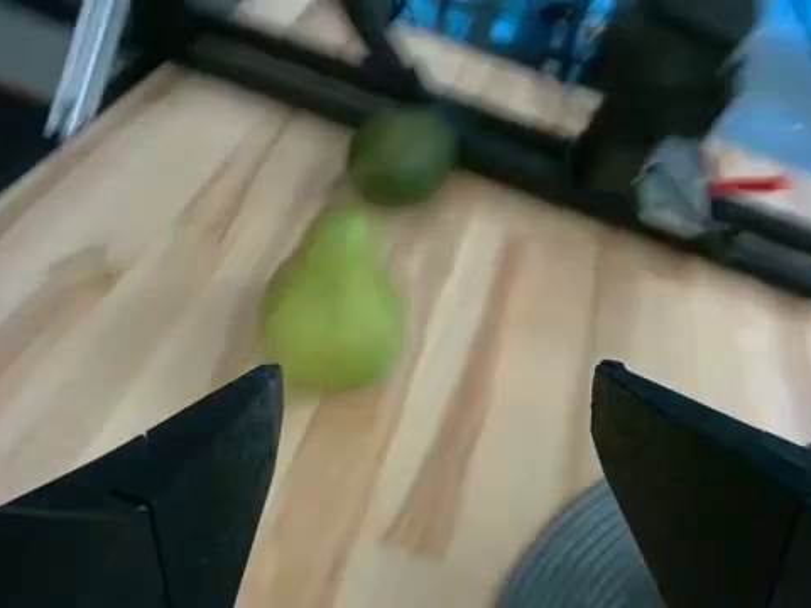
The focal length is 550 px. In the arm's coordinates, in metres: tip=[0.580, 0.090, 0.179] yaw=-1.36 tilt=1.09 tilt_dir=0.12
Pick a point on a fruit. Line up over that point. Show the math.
Fruit: pixel (402, 151)
Spot straight below the gripper: (348, 604)
Gap right in the image ≈ 0.011 m
Gap up in the image ≈ 0.249 m
Image right, in the arm's axes = (cos(yaw), sin(yaw)) = (cos(-1.36), sin(-1.36)) = (0.209, -0.978)
Image up, in the arm's axes = (-sin(yaw), cos(yaw)) = (0.978, 0.209)
Move = gap right * image right + gap up * image up = 0.011 * (0.209, -0.978) + 0.249 * (0.978, 0.209) = (0.246, 0.041) m
Goal = tip + move = (0.580, 0.090) + (0.246, 0.041) = (0.826, 0.131) m
Length of the move = sqrt(0.246^2 + 0.041^2) = 0.249 m
Already lined up (within 0.02 m)? 0.249 >= 0.02, so no
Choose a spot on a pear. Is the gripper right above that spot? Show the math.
Pear: pixel (330, 306)
Spot straight below the gripper: (348, 604)
Gap right in the image ≈ -0.024 m
Gap up in the image ≈ 0.107 m
Image right, in the arm's axes = (cos(yaw), sin(yaw)) = (cos(-1.36), sin(-1.36)) = (0.209, -0.978)
Image up, in the arm's axes = (-sin(yaw), cos(yaw)) = (0.978, 0.209)
Move = gap right * image right + gap up * image up = -0.024 * (0.209, -0.978) + 0.107 * (0.978, 0.209) = (0.100, 0.046) m
Goal = tip + move = (0.580, 0.090) + (0.100, 0.046) = (0.680, 0.136) m
Length of the move = sqrt(0.100^2 + 0.046^2) = 0.110 m
Lined up (within 0.02 m)? 0.110 >= 0.02, so no
